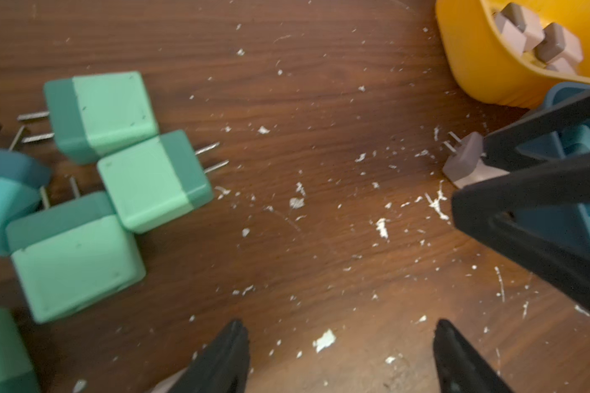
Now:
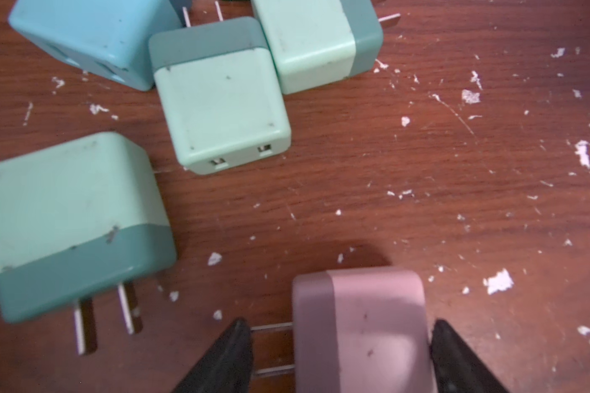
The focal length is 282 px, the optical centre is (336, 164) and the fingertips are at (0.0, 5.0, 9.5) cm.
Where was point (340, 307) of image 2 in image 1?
out of view
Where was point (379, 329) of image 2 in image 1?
out of view
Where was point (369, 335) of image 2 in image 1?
out of view
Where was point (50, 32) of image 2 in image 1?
out of view
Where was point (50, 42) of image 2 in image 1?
out of view
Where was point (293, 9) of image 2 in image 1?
[134, 180]
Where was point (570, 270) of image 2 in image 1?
[377, 317]
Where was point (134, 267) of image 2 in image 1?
out of view
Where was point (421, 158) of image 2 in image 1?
[260, 259]
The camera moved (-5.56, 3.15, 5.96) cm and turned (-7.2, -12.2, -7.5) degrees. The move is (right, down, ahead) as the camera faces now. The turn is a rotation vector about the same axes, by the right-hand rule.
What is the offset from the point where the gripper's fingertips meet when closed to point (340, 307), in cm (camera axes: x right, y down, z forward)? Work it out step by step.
In image 1: out of view, so can't triangulate
Depth by eye: about 8.7 cm
Right of the camera: about 0.1 cm
Down from the camera: about 4.1 cm
Offset = (right, down, depth) - fingertips = (0.1, 4.1, 8.7) - (0.0, 5.0, 9.5) = (0.1, -0.9, -0.8) cm
Between the fingers? maybe
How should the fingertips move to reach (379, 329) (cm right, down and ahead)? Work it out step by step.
In image 1: out of view, so can't triangulate
Depth by eye: about 8.7 cm
Right of the camera: about 1.3 cm
Down from the camera: about 4.7 cm
Offset = (right, down, depth) - fingertips = (1.3, 4.7, 8.7) - (0.0, 5.0, 9.5) = (1.3, -0.3, -0.8) cm
Between the fingers? yes
